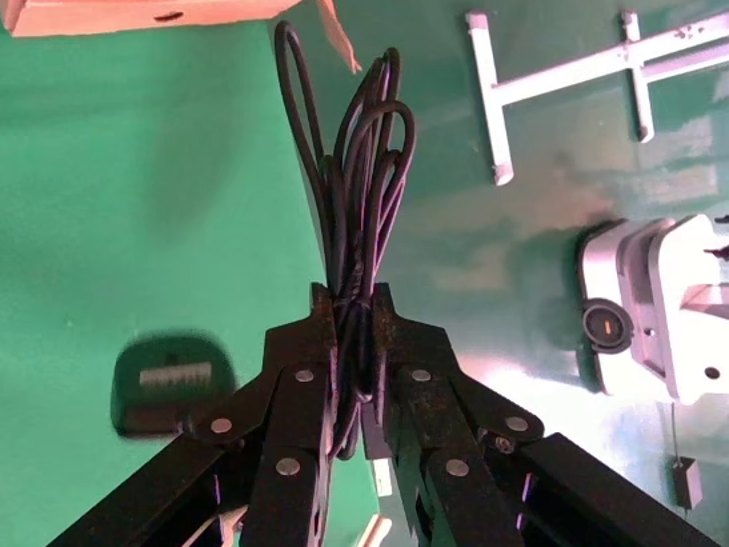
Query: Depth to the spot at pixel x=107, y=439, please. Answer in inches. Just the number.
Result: 13.1
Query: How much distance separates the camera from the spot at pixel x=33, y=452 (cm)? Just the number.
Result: 30.6
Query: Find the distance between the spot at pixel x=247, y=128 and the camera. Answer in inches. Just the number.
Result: 15.7
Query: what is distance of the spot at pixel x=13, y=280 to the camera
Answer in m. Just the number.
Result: 0.302
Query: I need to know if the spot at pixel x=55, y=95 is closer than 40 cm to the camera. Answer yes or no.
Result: Yes.
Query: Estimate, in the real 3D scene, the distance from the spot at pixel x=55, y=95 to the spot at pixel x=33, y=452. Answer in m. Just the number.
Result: 0.203
